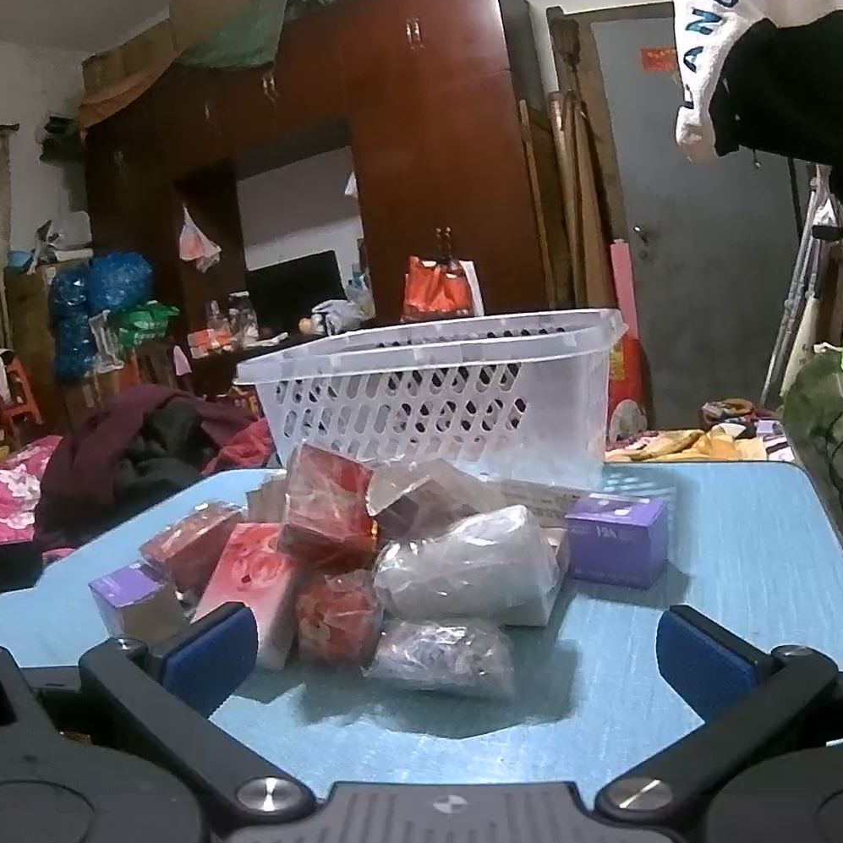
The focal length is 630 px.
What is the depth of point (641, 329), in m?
2.667
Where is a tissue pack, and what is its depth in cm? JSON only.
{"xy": [250, 572], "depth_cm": 30.6}
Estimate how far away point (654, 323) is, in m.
2.645
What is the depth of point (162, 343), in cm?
309.8
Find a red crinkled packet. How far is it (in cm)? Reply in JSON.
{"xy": [337, 614], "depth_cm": 28.1}
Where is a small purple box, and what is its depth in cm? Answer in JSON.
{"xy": [134, 597], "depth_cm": 30.4}
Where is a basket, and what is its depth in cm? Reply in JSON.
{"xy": [434, 394], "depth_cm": 41.8}
